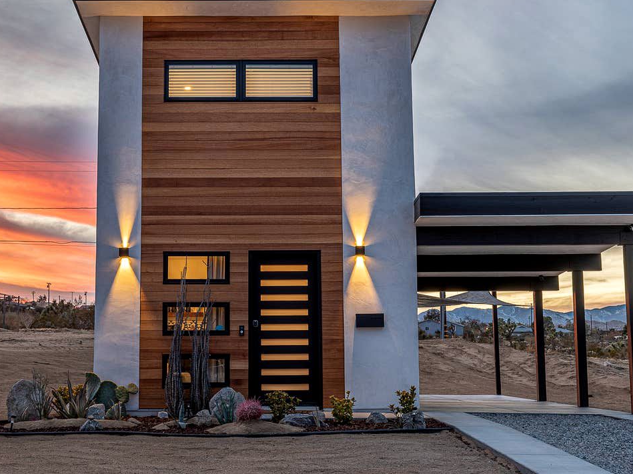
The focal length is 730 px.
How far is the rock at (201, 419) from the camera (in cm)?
874.2
